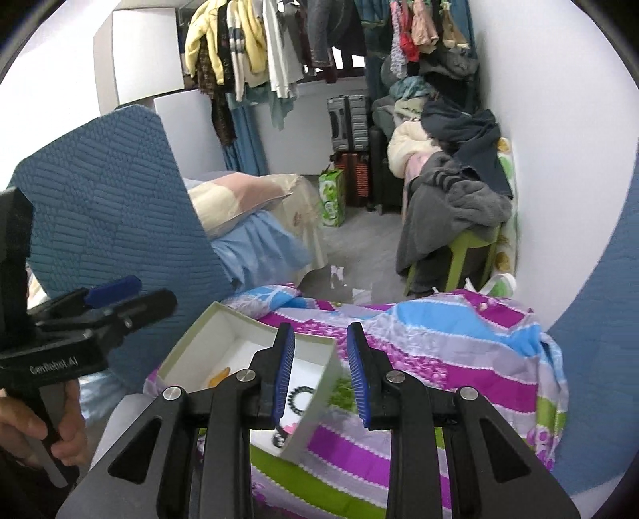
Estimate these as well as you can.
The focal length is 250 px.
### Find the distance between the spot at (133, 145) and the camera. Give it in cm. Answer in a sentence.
The range from the camera to the spot at (133, 145) is 30.6 cm.

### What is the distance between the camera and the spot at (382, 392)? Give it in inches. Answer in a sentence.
The range from the camera to the spot at (382, 392) is 2.9 in.

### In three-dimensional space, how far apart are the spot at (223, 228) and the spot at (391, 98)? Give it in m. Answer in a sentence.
As the crow flies, the spot at (223, 228) to the spot at (391, 98) is 1.530 m.

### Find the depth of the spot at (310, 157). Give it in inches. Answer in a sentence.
Measured from the camera, the spot at (310, 157) is 91.5 in away.

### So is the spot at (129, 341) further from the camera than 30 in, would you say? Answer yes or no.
no

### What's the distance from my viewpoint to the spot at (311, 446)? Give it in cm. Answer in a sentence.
Along the camera's viewing axis, the spot at (311, 446) is 29.4 cm out.

